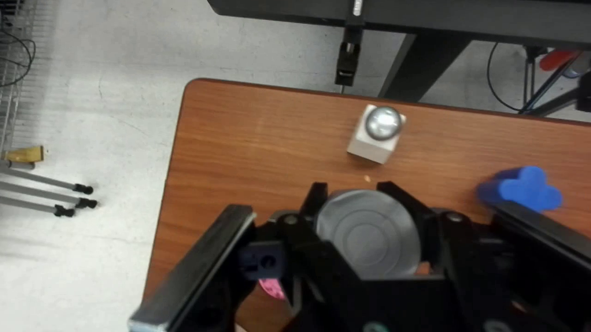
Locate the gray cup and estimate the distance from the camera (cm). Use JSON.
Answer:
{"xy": [369, 237], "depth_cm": 13.3}

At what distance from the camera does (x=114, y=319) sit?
108.8cm

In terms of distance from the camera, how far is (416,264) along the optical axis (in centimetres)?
11.2

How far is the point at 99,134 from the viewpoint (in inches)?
44.74

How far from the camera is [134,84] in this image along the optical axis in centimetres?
114.0

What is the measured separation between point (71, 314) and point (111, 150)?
0.55 metres

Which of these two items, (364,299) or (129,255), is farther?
(129,255)

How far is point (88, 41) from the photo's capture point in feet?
3.87

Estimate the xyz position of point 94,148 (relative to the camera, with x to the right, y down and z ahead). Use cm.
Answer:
(-67.4, -6.1, 113.4)

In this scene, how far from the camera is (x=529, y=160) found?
0.993 ft

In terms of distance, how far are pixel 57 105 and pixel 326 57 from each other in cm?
93.4

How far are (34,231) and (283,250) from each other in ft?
4.44

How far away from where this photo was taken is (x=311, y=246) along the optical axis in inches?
4.16

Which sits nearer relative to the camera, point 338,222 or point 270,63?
point 338,222

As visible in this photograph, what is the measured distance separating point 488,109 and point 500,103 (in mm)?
35

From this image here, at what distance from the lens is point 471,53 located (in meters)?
1.01

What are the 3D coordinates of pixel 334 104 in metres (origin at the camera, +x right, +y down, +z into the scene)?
(0.036, -0.059, 0.325)
